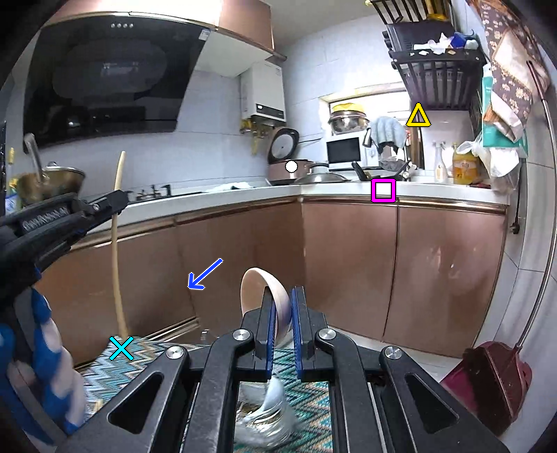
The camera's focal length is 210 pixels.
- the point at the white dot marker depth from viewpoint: 133.9 cm
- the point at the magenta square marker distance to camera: 73.7 cm
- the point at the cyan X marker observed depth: 38.0 cm
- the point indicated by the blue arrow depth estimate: 61.5 cm
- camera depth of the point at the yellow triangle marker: 94.8 cm
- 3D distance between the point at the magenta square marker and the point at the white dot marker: 73.9 cm
